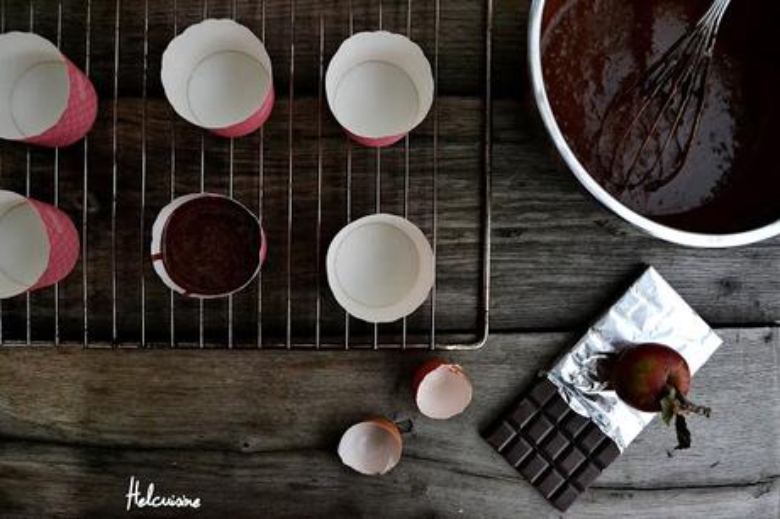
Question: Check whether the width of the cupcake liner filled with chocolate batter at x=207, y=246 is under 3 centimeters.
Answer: Nope.

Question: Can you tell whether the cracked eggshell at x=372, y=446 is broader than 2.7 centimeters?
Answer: Yep.

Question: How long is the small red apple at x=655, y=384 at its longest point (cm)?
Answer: 6.4

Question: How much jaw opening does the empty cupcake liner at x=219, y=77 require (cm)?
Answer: 6.9

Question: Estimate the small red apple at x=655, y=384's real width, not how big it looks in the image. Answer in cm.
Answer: 4.3

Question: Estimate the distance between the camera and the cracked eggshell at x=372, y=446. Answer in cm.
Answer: 82.3

